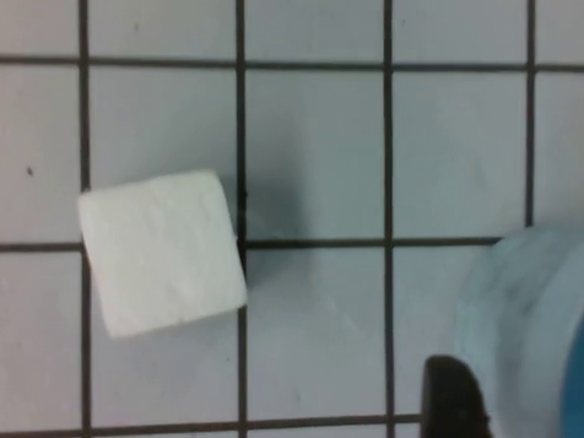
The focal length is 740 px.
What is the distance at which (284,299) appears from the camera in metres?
0.241

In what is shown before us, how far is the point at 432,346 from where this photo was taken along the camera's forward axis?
0.819ft

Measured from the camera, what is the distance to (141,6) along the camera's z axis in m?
0.233

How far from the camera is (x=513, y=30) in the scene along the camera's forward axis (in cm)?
24.8

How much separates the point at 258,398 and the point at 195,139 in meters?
0.086

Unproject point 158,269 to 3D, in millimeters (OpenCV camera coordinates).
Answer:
(-37, 14, 206)

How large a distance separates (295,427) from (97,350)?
6.7 cm

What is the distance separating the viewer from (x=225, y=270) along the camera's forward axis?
0.683 feet

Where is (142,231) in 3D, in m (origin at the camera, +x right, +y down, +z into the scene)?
(-0.041, 0.003, 0.205)

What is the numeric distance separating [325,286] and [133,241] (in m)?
0.068

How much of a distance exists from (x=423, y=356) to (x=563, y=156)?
0.083 metres

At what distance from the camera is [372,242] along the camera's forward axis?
246 mm

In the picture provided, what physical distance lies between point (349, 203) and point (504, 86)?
0.066m

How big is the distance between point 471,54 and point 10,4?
14.7 cm

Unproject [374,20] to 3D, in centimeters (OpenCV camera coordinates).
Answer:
(2.7, -6.6, 24.3)

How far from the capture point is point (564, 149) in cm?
25.2

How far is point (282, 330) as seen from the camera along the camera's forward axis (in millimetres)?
240

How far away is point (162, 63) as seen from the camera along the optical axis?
236 mm
